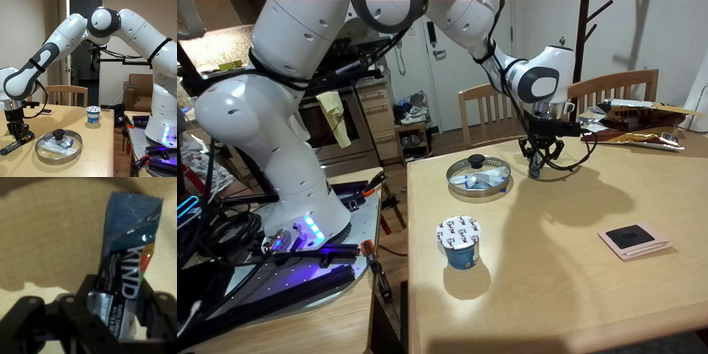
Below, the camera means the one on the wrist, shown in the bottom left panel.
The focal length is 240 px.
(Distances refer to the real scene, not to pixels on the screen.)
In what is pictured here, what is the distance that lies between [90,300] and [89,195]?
0.211 ft

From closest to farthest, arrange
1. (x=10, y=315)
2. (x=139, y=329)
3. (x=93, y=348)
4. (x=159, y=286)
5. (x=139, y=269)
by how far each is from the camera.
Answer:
1. (x=93, y=348)
2. (x=10, y=315)
3. (x=139, y=269)
4. (x=159, y=286)
5. (x=139, y=329)

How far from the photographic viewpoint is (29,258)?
0.15 meters

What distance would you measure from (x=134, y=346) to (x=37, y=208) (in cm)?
9.6

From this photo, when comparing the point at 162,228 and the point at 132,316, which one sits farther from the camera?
the point at 162,228

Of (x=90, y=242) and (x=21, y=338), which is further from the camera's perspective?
(x=90, y=242)

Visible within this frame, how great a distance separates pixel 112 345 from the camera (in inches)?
3.37

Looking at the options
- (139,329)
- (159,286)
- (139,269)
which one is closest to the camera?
(139,269)

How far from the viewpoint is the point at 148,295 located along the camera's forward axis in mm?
142

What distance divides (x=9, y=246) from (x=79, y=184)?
0.190 ft

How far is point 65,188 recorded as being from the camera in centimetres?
14.4

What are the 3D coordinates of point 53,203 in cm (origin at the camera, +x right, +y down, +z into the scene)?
(-2.2, -3.8, 14.6)

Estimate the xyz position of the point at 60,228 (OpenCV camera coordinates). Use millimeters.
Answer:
(-18, -24, 152)

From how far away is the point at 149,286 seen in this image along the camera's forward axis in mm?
150

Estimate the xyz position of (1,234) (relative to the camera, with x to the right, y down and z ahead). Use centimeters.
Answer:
(-5.4, -1.9, 14.5)

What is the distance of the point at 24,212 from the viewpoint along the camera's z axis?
143 millimetres

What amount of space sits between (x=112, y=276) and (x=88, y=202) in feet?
0.16

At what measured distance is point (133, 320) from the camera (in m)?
0.15

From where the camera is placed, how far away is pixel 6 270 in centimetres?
15.3

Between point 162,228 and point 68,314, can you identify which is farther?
point 162,228

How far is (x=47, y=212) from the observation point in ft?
0.48

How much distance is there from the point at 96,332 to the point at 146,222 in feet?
0.21

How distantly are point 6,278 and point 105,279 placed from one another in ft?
0.21
